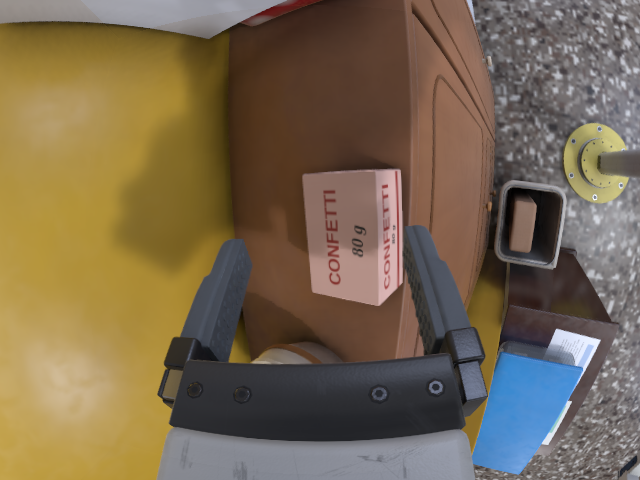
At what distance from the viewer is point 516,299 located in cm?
70.5

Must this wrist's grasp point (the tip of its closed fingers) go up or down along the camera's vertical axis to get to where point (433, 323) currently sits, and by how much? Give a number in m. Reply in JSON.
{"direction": "down", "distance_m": 0.022}

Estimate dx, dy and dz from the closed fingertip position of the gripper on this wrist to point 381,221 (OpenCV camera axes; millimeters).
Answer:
(28, -12, 14)

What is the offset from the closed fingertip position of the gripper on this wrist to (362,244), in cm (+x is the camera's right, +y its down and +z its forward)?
(2.0, -0.1, 1.9)

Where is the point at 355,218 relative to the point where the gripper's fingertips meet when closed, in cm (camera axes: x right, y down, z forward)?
(1.6, -1.4, 1.8)

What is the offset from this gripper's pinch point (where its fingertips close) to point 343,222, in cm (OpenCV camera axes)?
(1.0, -1.2, 2.3)

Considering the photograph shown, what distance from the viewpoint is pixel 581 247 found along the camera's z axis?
40.82 inches

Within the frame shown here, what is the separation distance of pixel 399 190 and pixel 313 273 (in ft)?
0.225

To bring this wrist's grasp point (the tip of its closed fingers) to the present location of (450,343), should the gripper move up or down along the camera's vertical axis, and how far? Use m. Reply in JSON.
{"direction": "down", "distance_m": 0.026}

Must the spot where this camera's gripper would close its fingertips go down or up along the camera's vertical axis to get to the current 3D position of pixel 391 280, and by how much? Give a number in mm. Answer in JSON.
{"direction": "down", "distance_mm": 20}

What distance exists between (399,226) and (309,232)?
51mm

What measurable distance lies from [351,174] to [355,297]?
0.215ft

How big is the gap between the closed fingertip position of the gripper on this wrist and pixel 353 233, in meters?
0.027

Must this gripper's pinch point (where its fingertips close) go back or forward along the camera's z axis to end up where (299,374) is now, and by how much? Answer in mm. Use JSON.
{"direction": "back", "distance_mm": 65}

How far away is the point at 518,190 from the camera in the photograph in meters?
1.087

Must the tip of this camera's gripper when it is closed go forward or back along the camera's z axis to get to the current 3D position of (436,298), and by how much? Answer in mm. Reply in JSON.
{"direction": "back", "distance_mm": 41}

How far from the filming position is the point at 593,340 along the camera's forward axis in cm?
51.9

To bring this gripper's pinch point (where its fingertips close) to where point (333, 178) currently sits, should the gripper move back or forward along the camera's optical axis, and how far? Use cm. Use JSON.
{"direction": "forward", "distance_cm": 2.0}

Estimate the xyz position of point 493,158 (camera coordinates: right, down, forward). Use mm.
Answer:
(722, -339, 1067)

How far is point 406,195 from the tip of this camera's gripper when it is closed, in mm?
66
